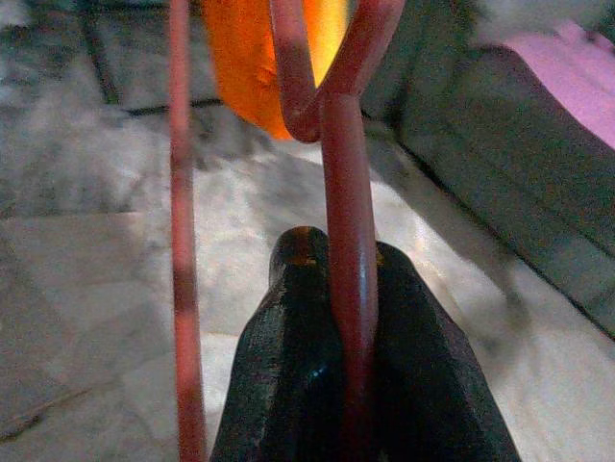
Prompt: Does the spot at <503, 316> appear closer to the camera than the spot at <577, 103> in this picture? Write 1 for yes and 0 for no.
Response: 0

Prompt: Camera distance of the spot at <136, 321>, in cm?
Response: 78.6

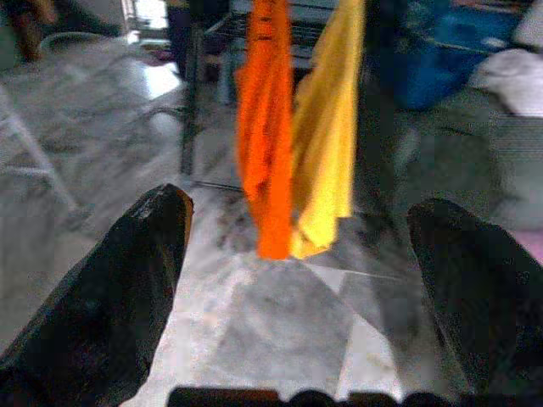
Prompt: Does the spot at <226, 343> appear closer to the camera than the spot at <166, 306> in this picture? Write 1 for yes and 0 for no.
Response: 0

Prompt: Camera distance of the spot at <506, 236>, in cm?
Response: 7.4

